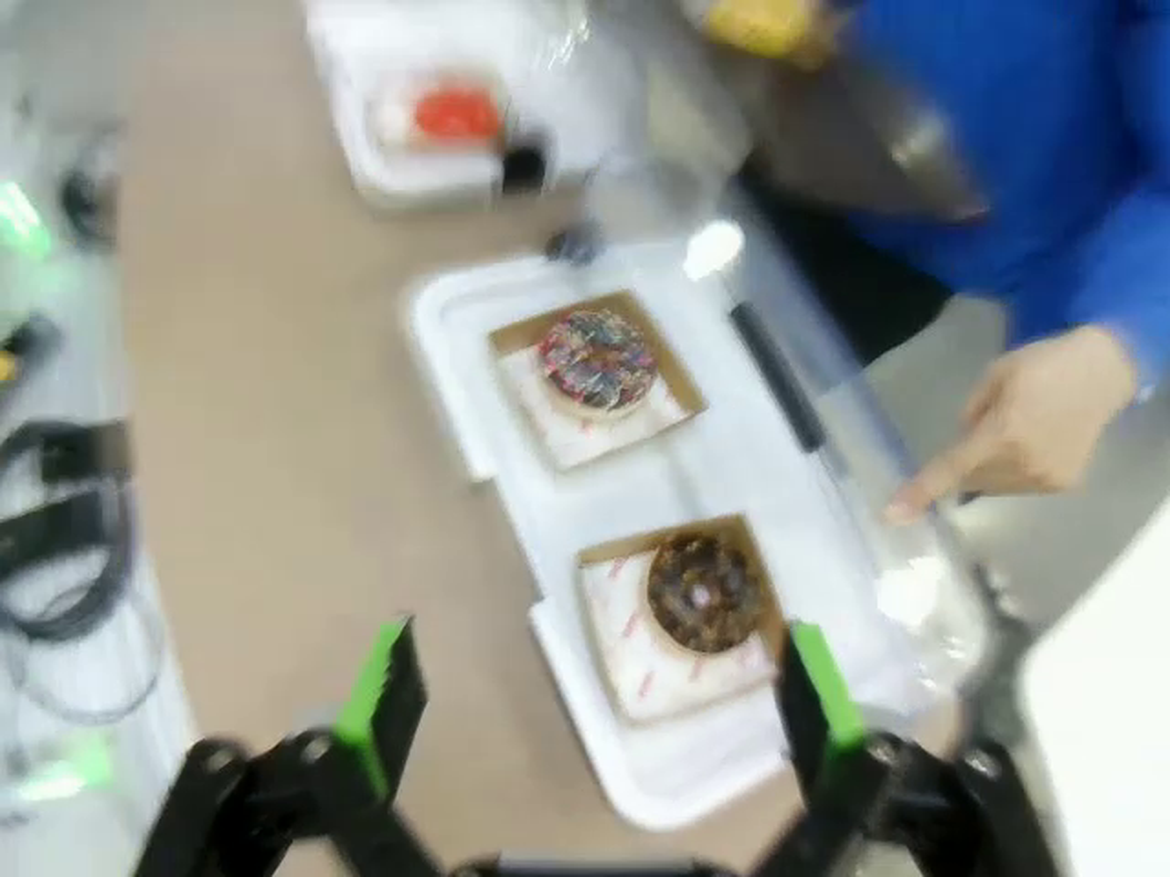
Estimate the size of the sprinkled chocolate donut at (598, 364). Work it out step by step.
Real size ≈ 9.1 cm
Opposite edges: (558, 322), (638, 402)
Apparent size = sqrt((638 - 558)^2 + (402 - 322)^2) = 113 px
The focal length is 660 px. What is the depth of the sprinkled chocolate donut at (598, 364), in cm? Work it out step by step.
Depth = focal length * real size / apparent size = 660 * 9.1 / 113 = 53.2 cm
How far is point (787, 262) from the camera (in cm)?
44.0
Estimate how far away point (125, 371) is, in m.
0.45
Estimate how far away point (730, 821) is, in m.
0.42
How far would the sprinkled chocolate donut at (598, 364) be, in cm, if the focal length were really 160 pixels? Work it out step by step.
Depth = focal length * real size / apparent size = 160 * 9.1 / 113 = 12.9 cm
